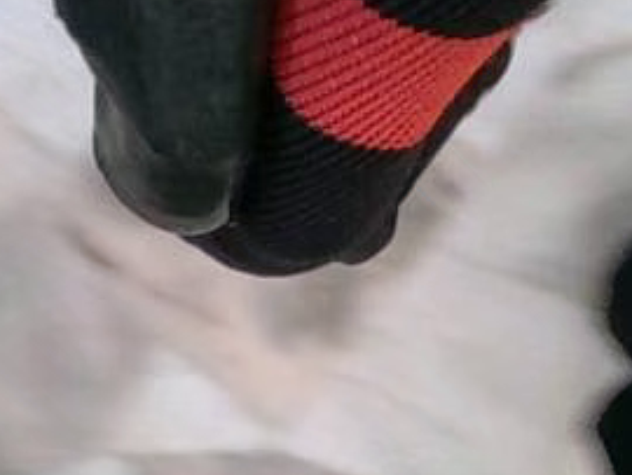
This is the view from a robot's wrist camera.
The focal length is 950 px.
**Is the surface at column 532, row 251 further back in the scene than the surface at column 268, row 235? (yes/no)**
yes

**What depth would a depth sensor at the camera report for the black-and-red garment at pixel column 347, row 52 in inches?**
2.3

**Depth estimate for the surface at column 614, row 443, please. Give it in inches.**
32.3

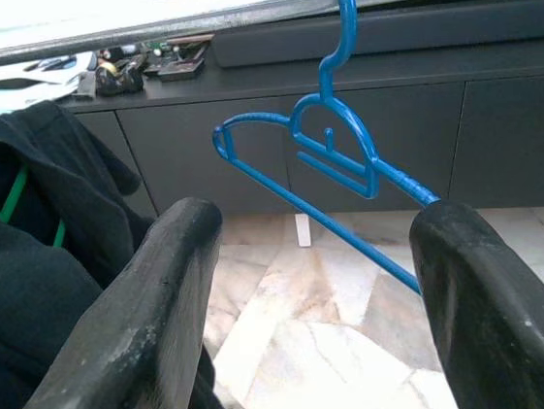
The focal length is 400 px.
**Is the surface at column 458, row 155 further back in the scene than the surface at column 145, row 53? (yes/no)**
no

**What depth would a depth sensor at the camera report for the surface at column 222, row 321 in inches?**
40.1

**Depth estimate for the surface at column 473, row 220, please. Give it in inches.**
3.2

